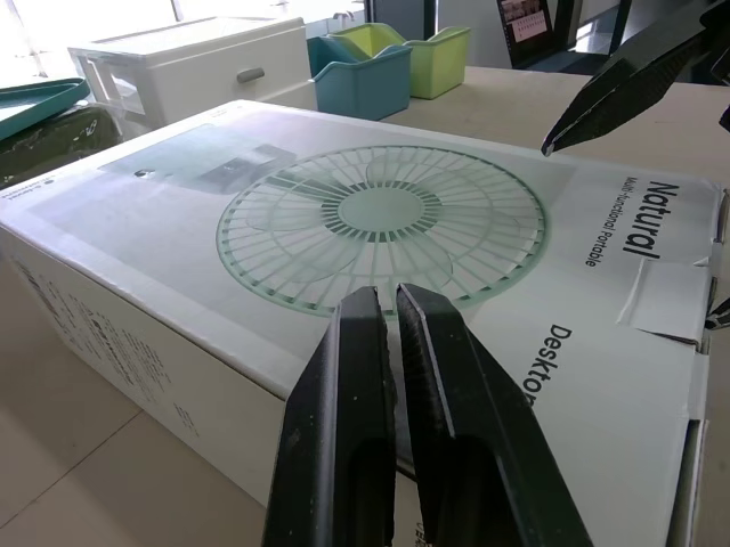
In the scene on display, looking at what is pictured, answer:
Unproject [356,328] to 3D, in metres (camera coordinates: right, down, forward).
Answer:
(-0.002, 0.010, 0.075)

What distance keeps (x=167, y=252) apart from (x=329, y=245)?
0.174ft

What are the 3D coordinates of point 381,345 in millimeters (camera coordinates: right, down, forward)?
(2, 12, 71)

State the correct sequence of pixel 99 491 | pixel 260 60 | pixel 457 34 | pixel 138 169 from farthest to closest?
pixel 457 34, pixel 260 60, pixel 138 169, pixel 99 491

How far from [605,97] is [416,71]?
0.41 m

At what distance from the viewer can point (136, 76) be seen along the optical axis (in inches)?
12.68

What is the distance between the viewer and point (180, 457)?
17.2 centimetres

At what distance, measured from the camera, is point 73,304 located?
0.558 ft

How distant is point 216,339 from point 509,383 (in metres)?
0.07

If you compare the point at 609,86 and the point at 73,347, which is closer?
the point at 609,86

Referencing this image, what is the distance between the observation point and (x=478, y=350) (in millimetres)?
76

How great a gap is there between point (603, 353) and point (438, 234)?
5.9 centimetres

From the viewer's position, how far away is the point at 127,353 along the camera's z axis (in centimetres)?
15.9

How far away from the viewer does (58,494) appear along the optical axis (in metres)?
0.16

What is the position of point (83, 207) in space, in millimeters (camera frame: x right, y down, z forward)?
(-111, -25, 174)

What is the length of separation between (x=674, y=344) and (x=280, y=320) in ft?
0.31

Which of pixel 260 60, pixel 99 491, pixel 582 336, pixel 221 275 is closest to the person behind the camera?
pixel 582 336

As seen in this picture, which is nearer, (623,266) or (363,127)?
(623,266)

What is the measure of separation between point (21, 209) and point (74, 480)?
0.356 feet

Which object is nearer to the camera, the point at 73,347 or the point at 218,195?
the point at 218,195

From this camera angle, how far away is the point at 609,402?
0.09 metres

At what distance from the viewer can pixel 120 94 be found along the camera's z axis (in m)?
0.34

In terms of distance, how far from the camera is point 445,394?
0.07 meters
